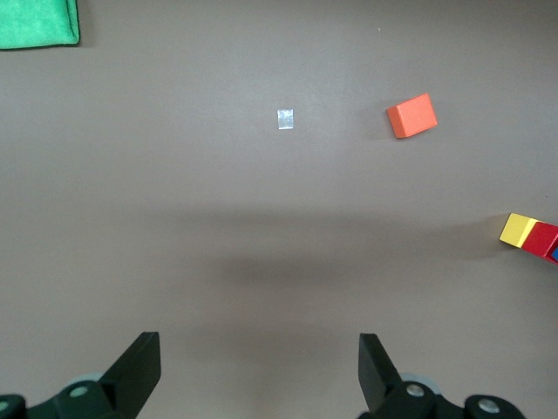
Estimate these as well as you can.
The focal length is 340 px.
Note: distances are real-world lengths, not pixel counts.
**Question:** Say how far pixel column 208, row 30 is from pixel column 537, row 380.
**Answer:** 0.839 meters

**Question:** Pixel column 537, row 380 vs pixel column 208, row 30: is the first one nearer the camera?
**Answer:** no

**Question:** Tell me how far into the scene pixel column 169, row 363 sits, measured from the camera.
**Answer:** 0.616 meters

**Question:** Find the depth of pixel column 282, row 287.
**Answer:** 0.589 meters

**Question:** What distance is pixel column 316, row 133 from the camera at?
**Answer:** 0.542 meters

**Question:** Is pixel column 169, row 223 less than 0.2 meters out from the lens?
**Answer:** no

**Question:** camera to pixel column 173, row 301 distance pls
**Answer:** 0.594 meters

